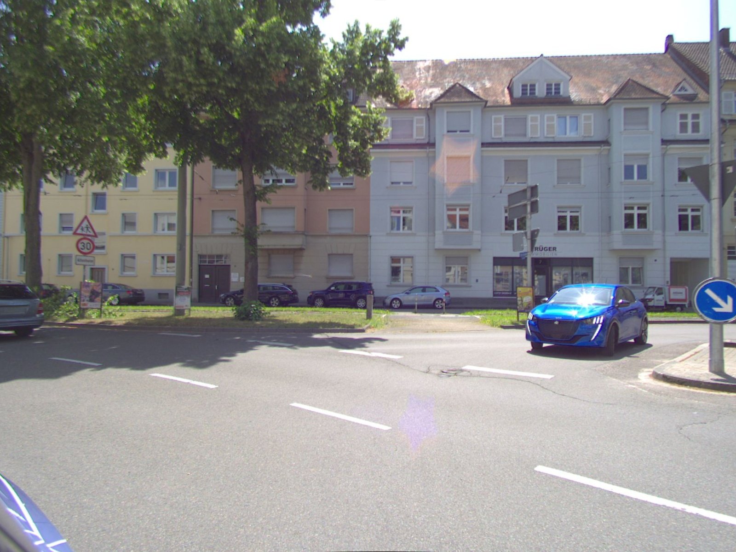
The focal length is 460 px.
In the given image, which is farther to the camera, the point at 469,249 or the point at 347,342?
the point at 469,249

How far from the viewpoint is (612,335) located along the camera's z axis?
8866 mm

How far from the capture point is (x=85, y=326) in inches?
559

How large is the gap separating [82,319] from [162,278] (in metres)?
19.5

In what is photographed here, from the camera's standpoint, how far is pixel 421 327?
44.3ft

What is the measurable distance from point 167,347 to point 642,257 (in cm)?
3049

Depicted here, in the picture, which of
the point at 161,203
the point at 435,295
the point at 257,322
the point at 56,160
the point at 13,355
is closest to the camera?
the point at 13,355

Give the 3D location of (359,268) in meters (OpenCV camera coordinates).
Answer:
(-0.53, -0.53, 32.07)

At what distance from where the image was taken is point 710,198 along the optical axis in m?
29.6

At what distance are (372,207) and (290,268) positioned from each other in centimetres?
720

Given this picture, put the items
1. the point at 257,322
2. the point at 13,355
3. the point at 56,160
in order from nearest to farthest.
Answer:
the point at 13,355
the point at 257,322
the point at 56,160

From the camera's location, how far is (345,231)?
3216cm

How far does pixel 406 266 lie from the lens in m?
38.3

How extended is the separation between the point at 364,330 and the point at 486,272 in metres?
20.0

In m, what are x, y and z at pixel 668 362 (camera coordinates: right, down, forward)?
(5.19, 1.45, 7.76)

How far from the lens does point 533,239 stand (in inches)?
620

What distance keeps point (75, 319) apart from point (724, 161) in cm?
3698

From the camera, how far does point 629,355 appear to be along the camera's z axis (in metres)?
8.49

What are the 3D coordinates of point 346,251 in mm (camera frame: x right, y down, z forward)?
(-1505, -1682, 32191)

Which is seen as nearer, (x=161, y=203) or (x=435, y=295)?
(x=435, y=295)

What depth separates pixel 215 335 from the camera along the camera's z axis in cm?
1183

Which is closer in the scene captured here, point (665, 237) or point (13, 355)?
point (13, 355)

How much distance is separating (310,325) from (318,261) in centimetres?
1975
